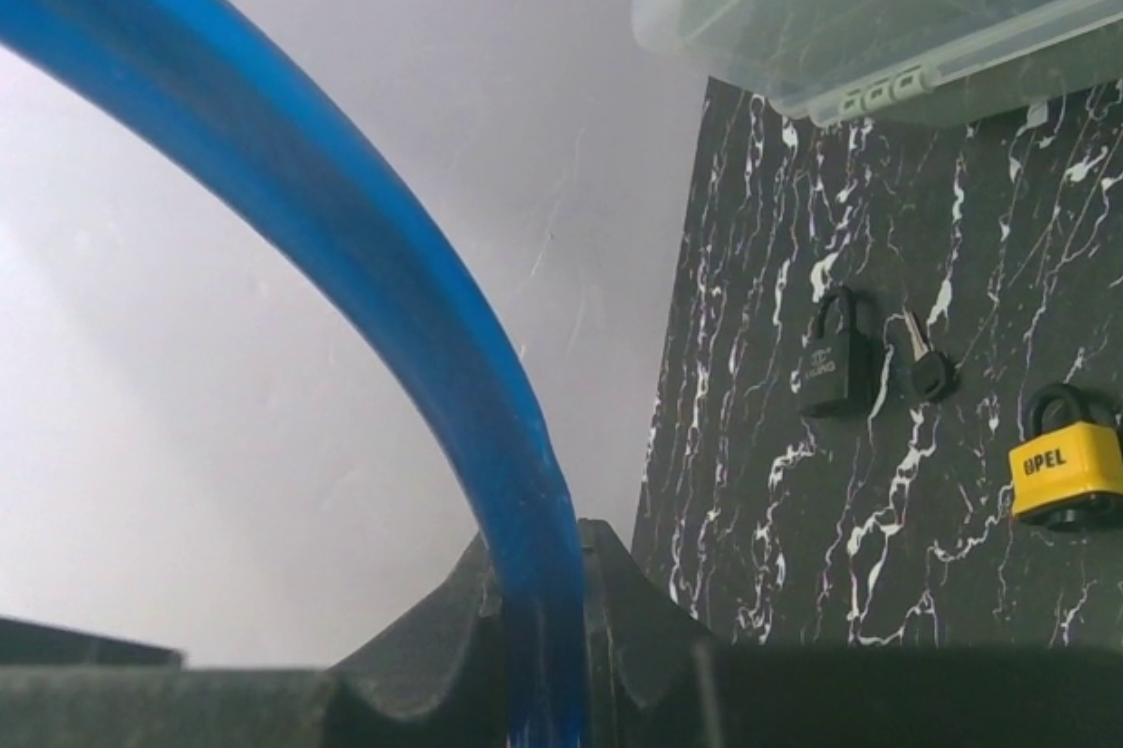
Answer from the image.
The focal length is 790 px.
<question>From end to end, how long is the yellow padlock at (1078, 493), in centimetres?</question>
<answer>6.7 cm</answer>
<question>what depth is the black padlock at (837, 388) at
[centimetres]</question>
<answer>51.2 cm</answer>
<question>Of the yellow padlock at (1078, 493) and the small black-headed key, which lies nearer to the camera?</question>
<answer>the yellow padlock</answer>
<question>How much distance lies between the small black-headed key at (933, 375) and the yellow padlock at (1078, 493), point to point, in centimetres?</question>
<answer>13.3 cm</answer>
